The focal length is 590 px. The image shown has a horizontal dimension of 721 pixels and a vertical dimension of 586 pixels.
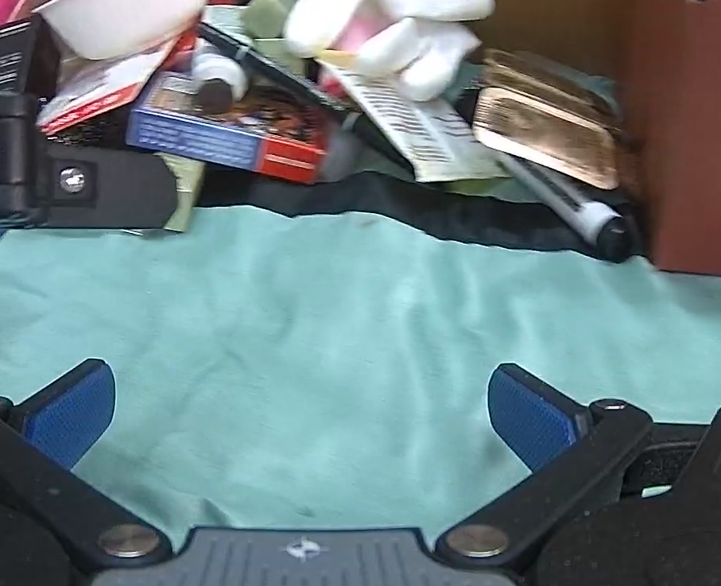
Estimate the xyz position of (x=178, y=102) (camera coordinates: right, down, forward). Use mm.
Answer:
(-85, -88, 257)

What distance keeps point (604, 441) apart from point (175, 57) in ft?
0.94

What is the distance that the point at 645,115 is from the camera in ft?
0.75

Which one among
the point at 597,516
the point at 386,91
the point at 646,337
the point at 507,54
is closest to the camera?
the point at 597,516

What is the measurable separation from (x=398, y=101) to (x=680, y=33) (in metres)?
0.13

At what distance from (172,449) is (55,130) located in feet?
0.52

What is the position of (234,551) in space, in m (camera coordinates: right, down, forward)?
(-0.013, 0.028, 0.057)

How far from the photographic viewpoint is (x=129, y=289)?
0.738ft

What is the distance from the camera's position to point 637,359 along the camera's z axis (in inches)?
7.03

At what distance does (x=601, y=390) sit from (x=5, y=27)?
39.9 centimetres

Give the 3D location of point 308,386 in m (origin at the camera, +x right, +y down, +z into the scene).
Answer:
(-0.016, 0.029, 0.183)

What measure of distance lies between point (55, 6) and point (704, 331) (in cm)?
33.9

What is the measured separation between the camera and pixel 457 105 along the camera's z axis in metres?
0.29

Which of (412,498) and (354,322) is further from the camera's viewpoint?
(354,322)

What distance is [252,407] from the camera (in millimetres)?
178

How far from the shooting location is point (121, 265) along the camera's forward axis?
0.24 metres

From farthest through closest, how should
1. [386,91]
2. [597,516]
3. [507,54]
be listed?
1. [507,54]
2. [386,91]
3. [597,516]

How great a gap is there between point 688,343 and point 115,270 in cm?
22.4

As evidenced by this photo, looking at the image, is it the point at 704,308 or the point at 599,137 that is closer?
the point at 704,308

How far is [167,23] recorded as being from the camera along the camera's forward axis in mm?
291

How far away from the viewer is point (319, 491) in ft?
0.51

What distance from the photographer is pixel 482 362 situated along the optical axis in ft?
0.61

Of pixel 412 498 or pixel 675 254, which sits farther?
pixel 675 254
